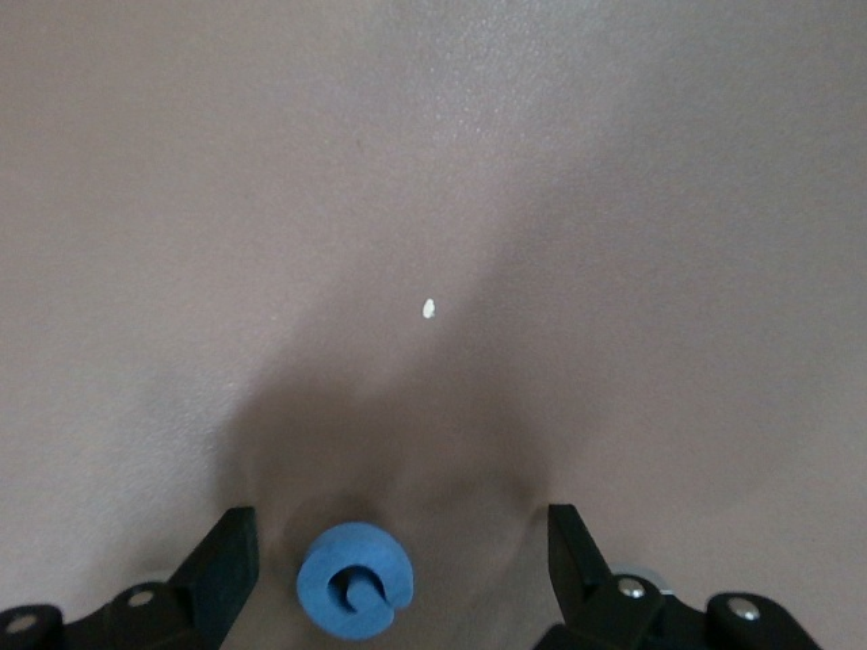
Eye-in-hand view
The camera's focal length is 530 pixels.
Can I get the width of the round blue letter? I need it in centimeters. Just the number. 3.3
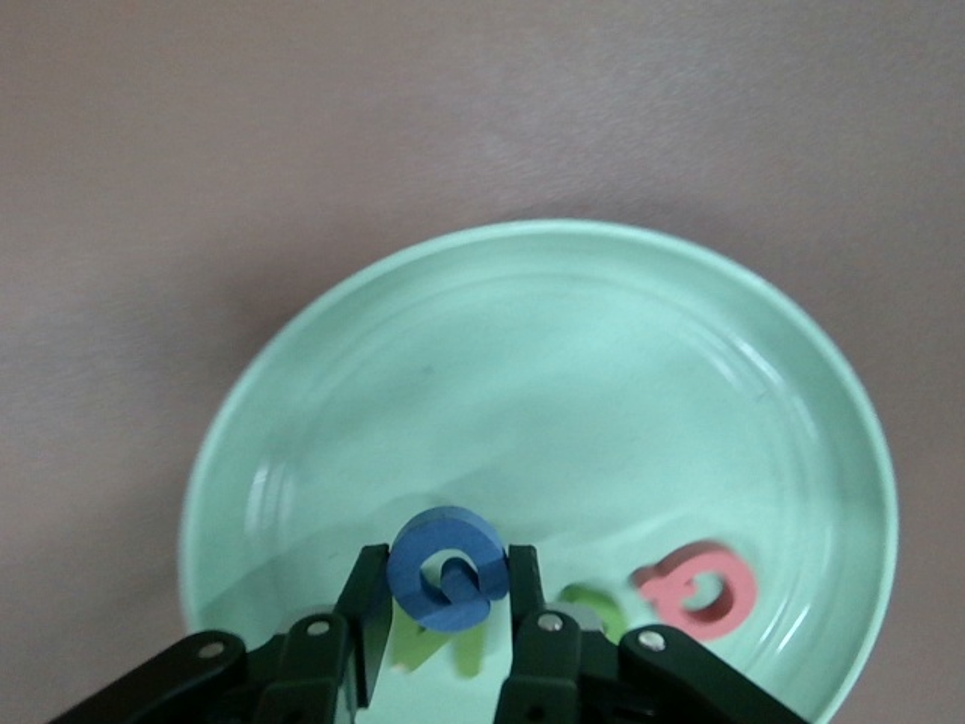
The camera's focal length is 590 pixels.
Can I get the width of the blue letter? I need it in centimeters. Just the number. 3.1
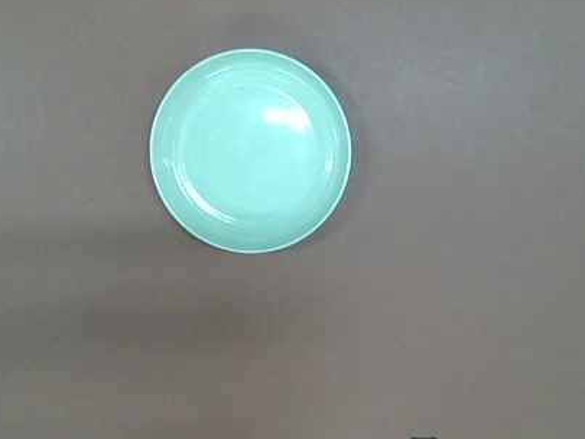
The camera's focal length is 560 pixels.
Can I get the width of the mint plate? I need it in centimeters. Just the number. 19.9
